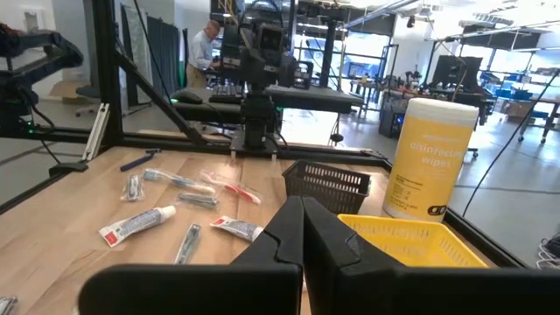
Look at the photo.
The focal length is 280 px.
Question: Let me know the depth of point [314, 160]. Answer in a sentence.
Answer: The camera is separated from point [314, 160] by 789 millimetres.

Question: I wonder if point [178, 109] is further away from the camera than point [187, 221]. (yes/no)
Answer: Yes

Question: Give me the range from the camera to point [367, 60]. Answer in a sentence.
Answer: Point [367, 60] is at a depth of 4439 millimetres.

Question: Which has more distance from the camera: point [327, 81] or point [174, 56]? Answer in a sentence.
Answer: Checking point [174, 56] against point [327, 81], the farther from the camera turns out to be point [174, 56].

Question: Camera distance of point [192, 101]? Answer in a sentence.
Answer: The camera is separated from point [192, 101] by 1066 millimetres.

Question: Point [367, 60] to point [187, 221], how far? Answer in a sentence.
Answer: The vector from point [367, 60] to point [187, 221] has a length of 4599 millimetres.

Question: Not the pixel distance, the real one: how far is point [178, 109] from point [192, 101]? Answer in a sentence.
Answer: Going straight from point [178, 109] to point [192, 101] covers 76 millimetres.

